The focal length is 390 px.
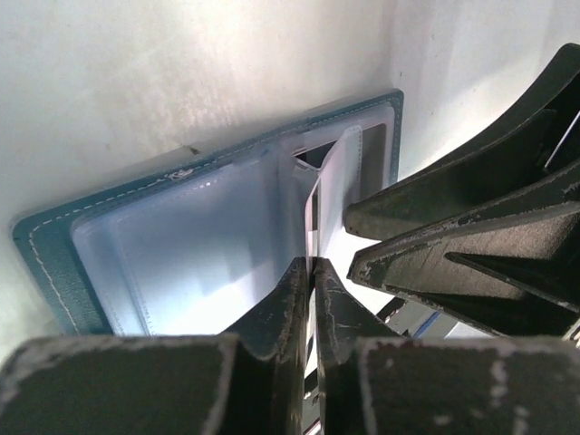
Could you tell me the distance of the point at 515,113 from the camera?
0.161 meters

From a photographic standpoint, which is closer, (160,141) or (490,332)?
(160,141)

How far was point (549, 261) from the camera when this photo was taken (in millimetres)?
139

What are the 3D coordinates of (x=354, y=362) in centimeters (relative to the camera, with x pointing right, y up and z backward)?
(0.6, -1.3, -3.5)

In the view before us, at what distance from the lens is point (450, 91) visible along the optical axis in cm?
21.5

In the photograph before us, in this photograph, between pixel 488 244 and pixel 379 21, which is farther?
pixel 379 21

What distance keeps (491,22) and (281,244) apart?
177mm

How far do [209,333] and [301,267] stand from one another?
58mm

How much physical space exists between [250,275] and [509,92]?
0.770 ft

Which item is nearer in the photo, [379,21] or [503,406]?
[503,406]

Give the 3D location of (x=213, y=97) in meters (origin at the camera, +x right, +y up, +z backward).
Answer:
(-0.024, 0.038, -0.124)

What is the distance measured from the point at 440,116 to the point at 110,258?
0.613ft

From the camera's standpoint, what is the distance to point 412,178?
0.168m

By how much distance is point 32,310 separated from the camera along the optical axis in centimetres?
11.4

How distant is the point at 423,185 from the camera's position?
6.58 inches

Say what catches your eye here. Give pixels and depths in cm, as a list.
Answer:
- thin white credit card (311, 245): 15.3 cm
- card holder (55, 246): 10.9 cm

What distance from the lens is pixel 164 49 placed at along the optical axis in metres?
0.108

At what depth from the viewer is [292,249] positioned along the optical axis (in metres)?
0.168
